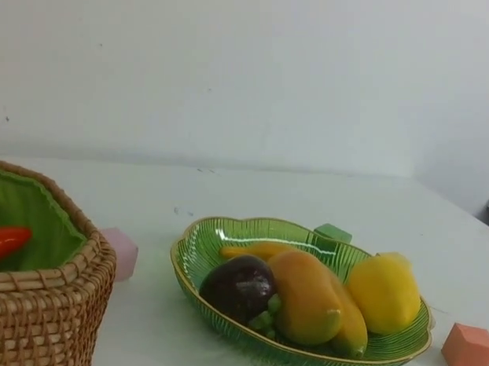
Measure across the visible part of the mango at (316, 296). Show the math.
Actual size ≈ 4.7 cm
Opposite edges: (280, 300), (336, 294)
Size in pixels = sqrt((336 - 280)^2 + (300 - 294)^2) = 56 px
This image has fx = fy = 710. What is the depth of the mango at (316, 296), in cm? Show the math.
Depth = focal length * actual size / size in pixels = 710 * 4.7 / 56 = 59.6 cm
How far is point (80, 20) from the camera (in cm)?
76.5
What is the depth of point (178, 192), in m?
0.827
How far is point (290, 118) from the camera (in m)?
1.000
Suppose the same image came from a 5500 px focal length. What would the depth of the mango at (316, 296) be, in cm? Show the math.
Depth = focal length * actual size / size in pixels = 5500 * 4.7 / 56 = 461.6 cm
